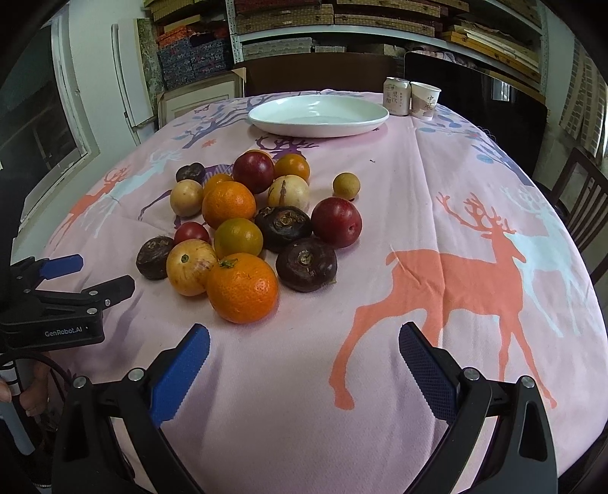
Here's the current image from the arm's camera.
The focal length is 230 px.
(1) Range to the spot at (x=371, y=292)?
Solution: About 15.4 centimetres.
(2) Next, the distance between the spot at (x=427, y=181) and the spot at (x=273, y=186).
Solution: About 18.2 centimetres.
(3) As seen in the photo, which lies farther from the camera: the spot at (x=210, y=421) or the spot at (x=427, y=181)?
Solution: The spot at (x=427, y=181).
(4) Under 40 centimetres from the camera, the spot at (x=273, y=186)?
Solution: Yes.
(5) Looking at this photo, what's the depth of the spot at (x=246, y=286)?
Solution: About 12.8 centimetres.
(6) From the camera, how far is the spot at (x=437, y=313)?
Solution: About 13.7 centimetres.
(7) Can you estimate how far the spot at (x=119, y=364) is from the spot at (x=437, y=313)?
Solution: About 23.4 centimetres.
(8) Distance between the spot at (x=246, y=286) and the spot at (x=371, y=292) please
Solution: About 8.3 centimetres.
